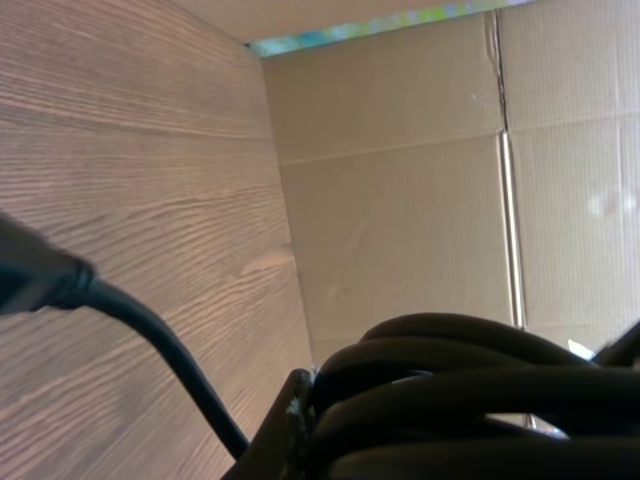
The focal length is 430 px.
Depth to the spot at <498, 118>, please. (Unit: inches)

It's about 30.4 in away.

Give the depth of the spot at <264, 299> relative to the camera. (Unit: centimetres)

75.1 cm from the camera.

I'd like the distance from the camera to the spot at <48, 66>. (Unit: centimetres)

Depth: 38.4 cm.

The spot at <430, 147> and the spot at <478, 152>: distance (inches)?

That's roughly 3.5 in.

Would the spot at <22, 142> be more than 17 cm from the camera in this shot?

yep

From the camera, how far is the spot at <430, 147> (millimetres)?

Maybe 811 mm.

